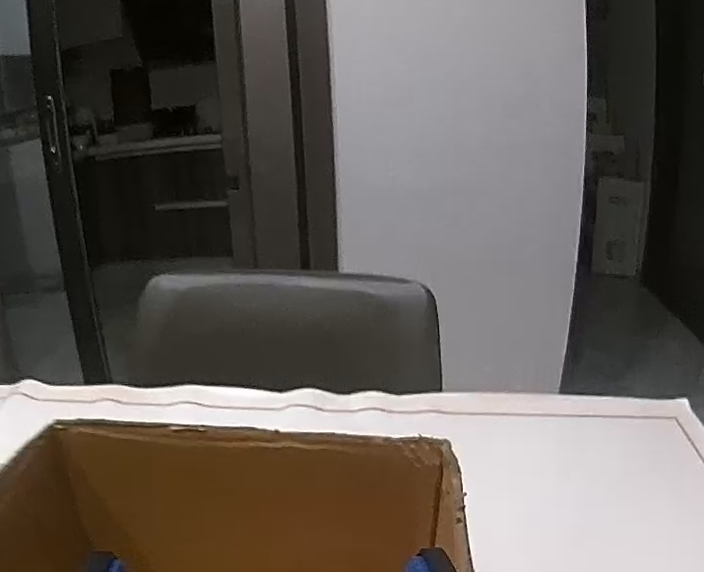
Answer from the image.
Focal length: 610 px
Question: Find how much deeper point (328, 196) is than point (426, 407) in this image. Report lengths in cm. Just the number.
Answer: 79.8

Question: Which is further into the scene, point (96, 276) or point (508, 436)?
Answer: point (96, 276)

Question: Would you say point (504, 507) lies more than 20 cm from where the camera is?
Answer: Yes.

